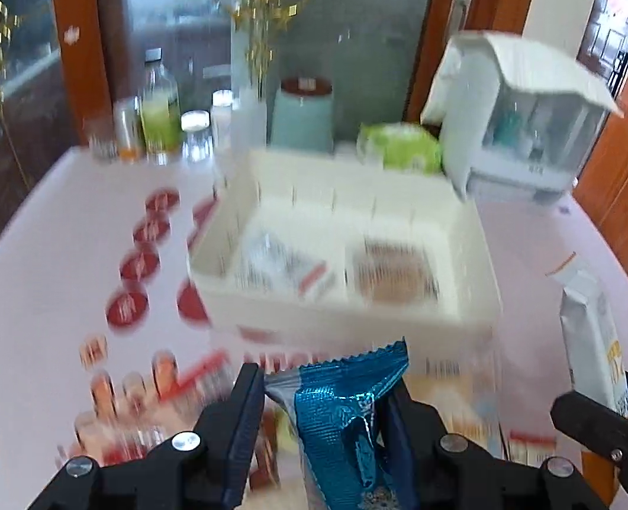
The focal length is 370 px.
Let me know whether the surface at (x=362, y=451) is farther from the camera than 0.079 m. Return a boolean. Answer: true
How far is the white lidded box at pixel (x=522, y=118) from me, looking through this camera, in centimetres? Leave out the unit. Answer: 49.9
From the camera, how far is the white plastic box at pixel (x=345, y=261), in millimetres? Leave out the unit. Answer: 469
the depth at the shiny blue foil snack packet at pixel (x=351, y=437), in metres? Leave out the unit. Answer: 0.102
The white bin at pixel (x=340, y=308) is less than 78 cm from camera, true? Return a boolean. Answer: true
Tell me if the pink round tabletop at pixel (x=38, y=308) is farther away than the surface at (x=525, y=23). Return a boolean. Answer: false
